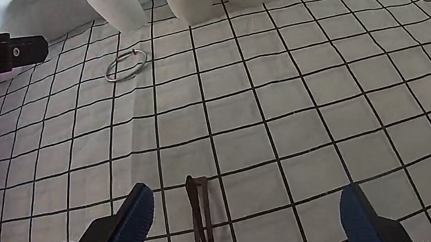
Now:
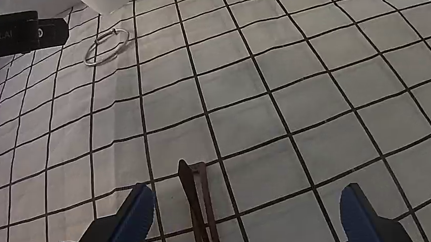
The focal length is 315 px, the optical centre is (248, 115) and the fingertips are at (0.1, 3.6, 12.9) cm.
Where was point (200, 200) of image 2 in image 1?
[201, 207]
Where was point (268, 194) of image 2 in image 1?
[256, 207]
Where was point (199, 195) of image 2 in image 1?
[200, 203]
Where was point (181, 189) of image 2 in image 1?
[186, 198]
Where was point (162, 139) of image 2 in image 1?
[172, 154]
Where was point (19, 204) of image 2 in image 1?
[42, 199]
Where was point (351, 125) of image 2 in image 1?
[330, 155]
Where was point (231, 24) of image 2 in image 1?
[237, 56]
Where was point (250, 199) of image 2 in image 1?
[241, 210]
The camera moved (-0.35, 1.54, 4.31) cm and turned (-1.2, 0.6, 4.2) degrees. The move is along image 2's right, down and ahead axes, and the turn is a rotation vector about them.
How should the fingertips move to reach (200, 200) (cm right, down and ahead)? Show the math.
Same point in image 1: (201, 207)
Lens distortion: small
Without the rotation = (201, 207) rotated by (1.2, -0.6, -4.2) degrees = (205, 203)
Shift in x = 205 - 200 = 5 px, too small to triangulate
Depth ~ 18.3 cm
Right of the camera ~ -2.9 cm
Down from the camera ~ 5.1 cm
Offset = (right, down, depth) - fingertips = (-2.9, 5.1, 18.3) - (0.1, 3.6, 12.9) = (-3.0, 1.5, 5.4) cm
Is that point where the fingertips would close? no
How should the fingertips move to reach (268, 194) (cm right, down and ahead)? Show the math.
Same point in image 1: (256, 207)
Lens distortion: small
Without the rotation = (256, 207) rotated by (1.2, -0.6, -4.2) degrees = (259, 199)
Shift in x = 259 - 268 = -9 px, too small to triangulate
Depth ~ 18.0 cm
Right of the camera ~ 1.2 cm
Down from the camera ~ 4.7 cm
Offset = (right, down, depth) - fingertips = (1.2, 4.7, 18.0) - (0.1, 3.6, 12.9) = (1.1, 1.1, 5.1) cm
Is that point where the fingertips would close? no
